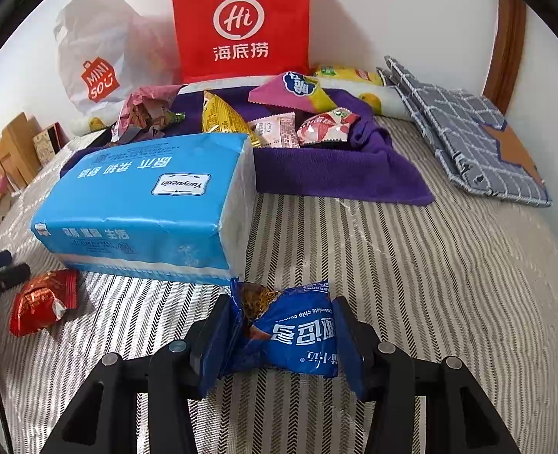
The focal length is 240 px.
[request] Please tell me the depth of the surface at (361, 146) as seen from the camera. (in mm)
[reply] The surface at (361, 146) sits about 192 mm away.
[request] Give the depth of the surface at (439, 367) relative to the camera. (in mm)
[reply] Its depth is about 59 mm.
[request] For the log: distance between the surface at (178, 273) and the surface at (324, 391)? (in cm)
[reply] Approximately 9.6 cm.
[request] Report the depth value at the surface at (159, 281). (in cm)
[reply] Looks like 13.4 cm.
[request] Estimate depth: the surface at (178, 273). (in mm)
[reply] The surface at (178, 273) sits about 119 mm away.
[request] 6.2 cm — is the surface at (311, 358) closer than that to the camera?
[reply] Nope.
